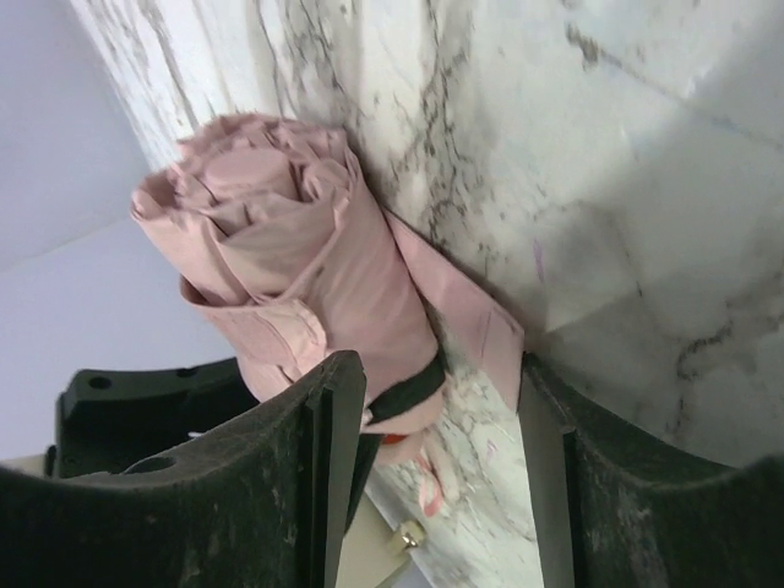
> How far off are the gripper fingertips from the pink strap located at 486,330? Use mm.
17 millimeters.
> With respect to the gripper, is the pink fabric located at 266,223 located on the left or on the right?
Left.
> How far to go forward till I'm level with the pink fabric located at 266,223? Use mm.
24 millimeters.
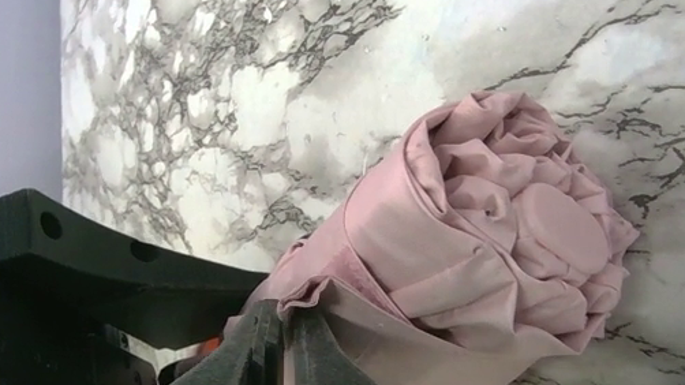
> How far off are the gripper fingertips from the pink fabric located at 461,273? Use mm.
47 millimeters.
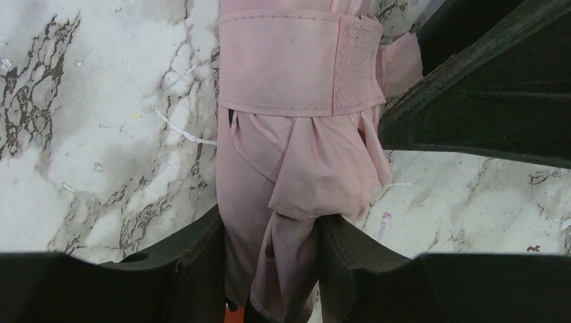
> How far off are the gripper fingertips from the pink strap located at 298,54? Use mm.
82 millimeters.
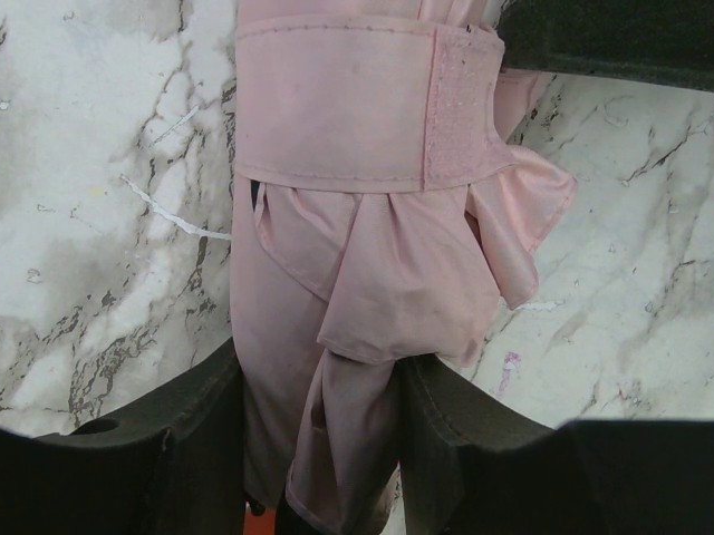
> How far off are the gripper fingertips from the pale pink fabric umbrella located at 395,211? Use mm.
65 millimeters.
